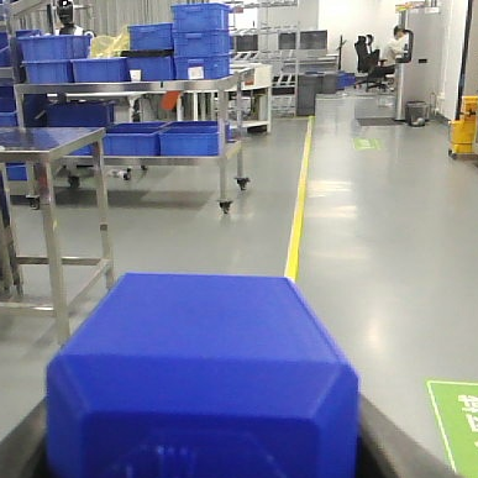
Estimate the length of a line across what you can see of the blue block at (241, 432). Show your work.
Actual size ≈ 4.6 cm
Opposite edges: (46, 432), (357, 432)
Apparent size = 357 − 46 = 311 px
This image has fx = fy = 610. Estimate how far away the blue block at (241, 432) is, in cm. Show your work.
Distance from the camera = focal length × actual size / apparent size = 610 × 4.6 / 311 = 9.0 cm
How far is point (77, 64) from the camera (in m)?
4.08
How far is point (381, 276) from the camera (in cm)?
298.8
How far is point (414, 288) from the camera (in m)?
2.83
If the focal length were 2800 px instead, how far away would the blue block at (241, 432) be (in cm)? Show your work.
Distance from the camera = focal length × actual size / apparent size = 2800 × 4.6 / 311 = 41.4 cm
